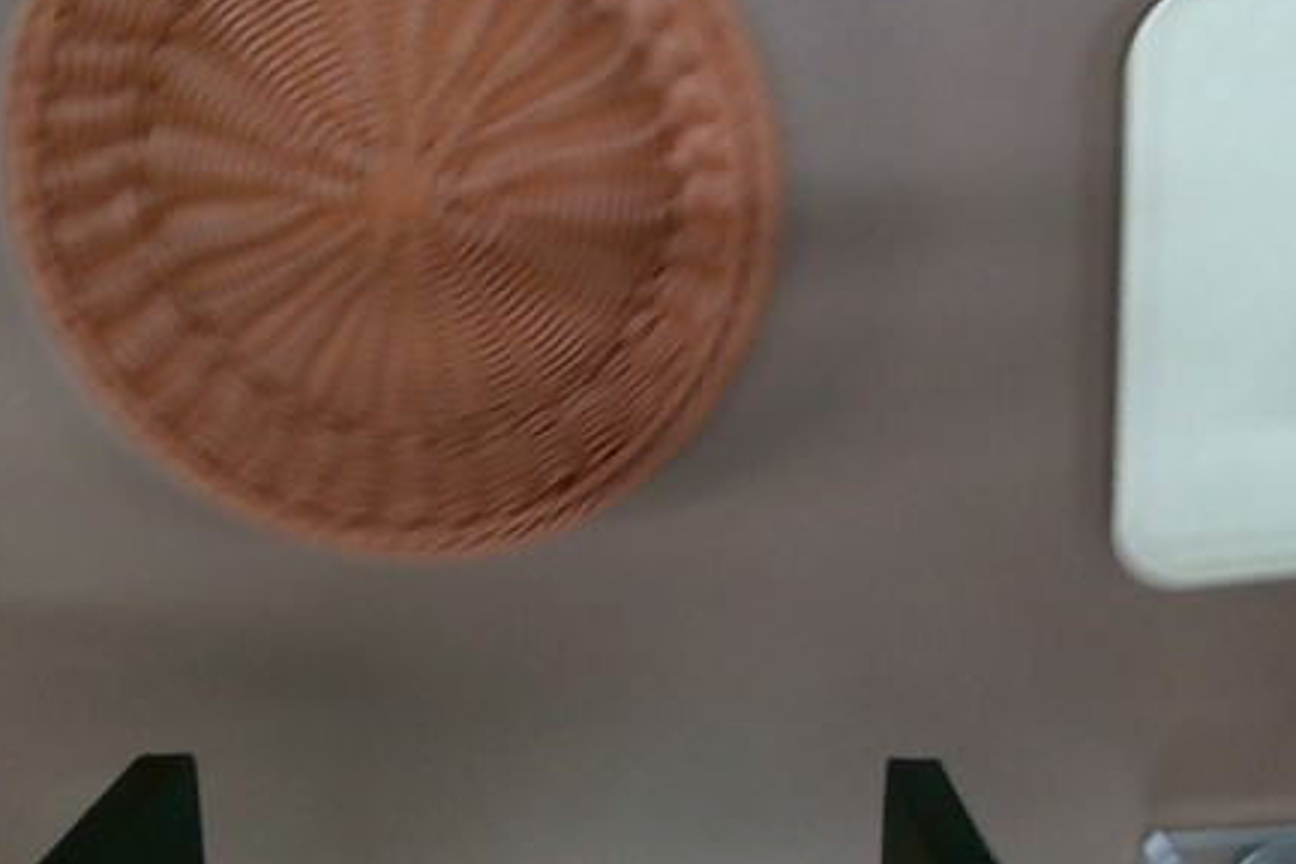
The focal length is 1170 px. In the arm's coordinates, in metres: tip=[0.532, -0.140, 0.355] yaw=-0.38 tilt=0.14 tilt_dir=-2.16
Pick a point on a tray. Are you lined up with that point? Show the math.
Tray: pixel (1276, 265)
Where the gripper would land: (627, 283)
Gap right in the picture ≈ 0.275 m
Gap up in the picture ≈ 0.003 m
Picture right, in the arm's axes = (cos(yaw), sin(yaw)) = (cos(-0.38), sin(-0.38)) = (0.929, -0.371)
Picture up, in the arm's axes = (-sin(yaw), cos(yaw)) = (0.371, 0.929)
Move = gap right * picture right + gap up * picture up = 0.275 * (0.929, -0.371) + 0.003 * (0.371, 0.929) = (0.257, -0.099) m
New position = tip + move = (0.532, -0.140) + (0.257, -0.099) = (0.789, -0.239) m
Length of the move = sqrt(0.257^2 + (-0.099)^2) = 0.275 m
Lined up (within 0.02 m)? 0.275 >= 0.02, so no
